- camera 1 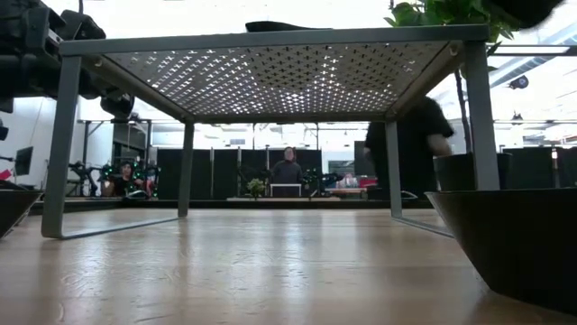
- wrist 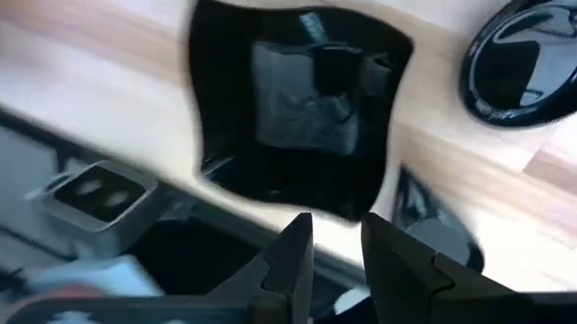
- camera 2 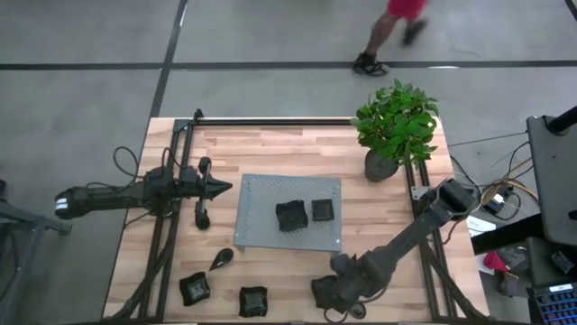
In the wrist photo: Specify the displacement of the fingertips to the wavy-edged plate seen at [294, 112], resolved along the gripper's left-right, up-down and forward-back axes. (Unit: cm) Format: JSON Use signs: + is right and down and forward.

{"right_cm": -2.0, "down_cm": -2.8, "forward_cm": 7.1}

